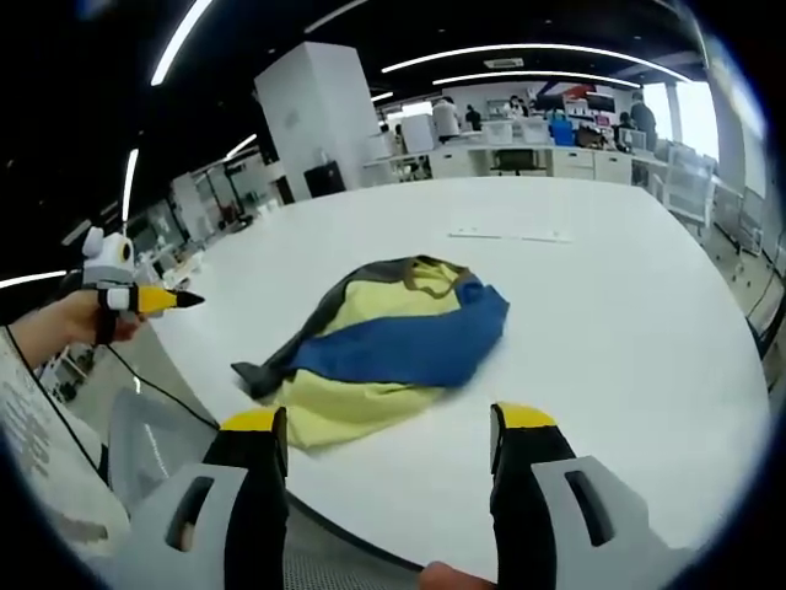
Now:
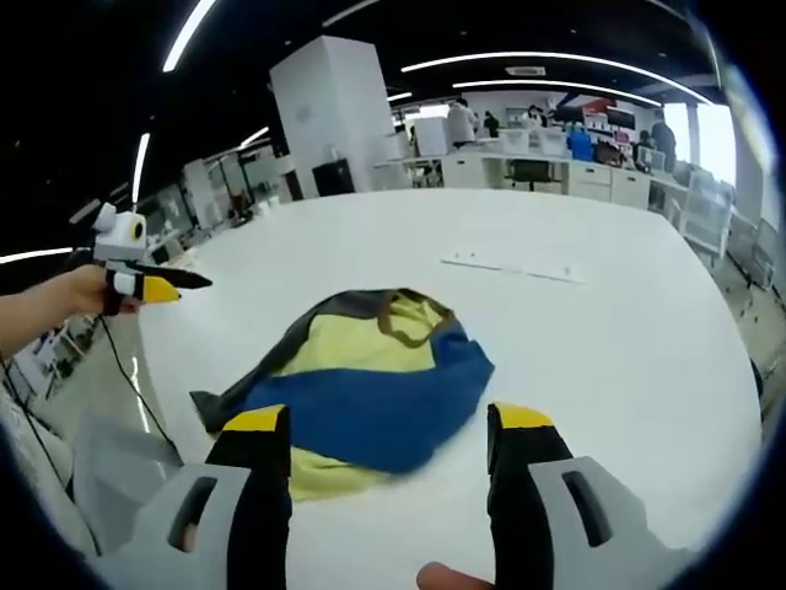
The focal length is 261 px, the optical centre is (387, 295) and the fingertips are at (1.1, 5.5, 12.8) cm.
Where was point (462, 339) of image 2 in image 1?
[478, 286]
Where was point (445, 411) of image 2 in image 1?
[474, 339]
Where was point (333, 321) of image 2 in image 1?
[366, 285]
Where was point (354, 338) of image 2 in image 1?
[388, 295]
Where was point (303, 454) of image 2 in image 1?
[364, 385]
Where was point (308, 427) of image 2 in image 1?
[361, 366]
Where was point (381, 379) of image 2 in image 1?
[418, 321]
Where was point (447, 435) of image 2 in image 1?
[479, 359]
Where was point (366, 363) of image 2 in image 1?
[404, 310]
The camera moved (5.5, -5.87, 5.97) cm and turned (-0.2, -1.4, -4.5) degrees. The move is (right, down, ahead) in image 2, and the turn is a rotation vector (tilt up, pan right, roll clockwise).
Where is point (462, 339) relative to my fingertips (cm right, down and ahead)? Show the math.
Match in image 1: (478, 286)
Lens distortion: small
With the camera's turn undone = (478, 286) rotated by (0.2, 1.4, 4.5) degrees = (486, 292)
Parallax in y = 292 - 339 = -47 px
Pixels from centre = 292 - 295 = -3 px
Depth = (focal length × move down - pixels from centre × move ahead) / parallax = (261 × (-5.87) - (-3) × 5.97) / (-47) = (-1532.07 - (-17.91)) / (-47) = -1514.16 / (-47) = 32.2 cm
Right of the camera ≈ 9.5 cm
Down from the camera ≈ 5.6 cm
From the fingertips = (right, down, depth) - fingertips = (9.5, 5.6, 32.2) - (1.1, 5.5, 12.8) = (8.4, 0.1, 19.4) cm
Between the fingers? no
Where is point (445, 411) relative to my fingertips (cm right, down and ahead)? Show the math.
Match in image 1: (474, 339)
Lens distortion: too large to triangulate
Depth ≈ 24.0 cm
Right of the camera ≈ 5.8 cm
Down from the camera ≈ 11.7 cm
From the fingertips = (right, down, depth) - fingertips = (5.8, 11.7, 24.0) - (1.1, 5.5, 12.8) = (4.7, 6.2, 11.2) cm
Between the fingers? no
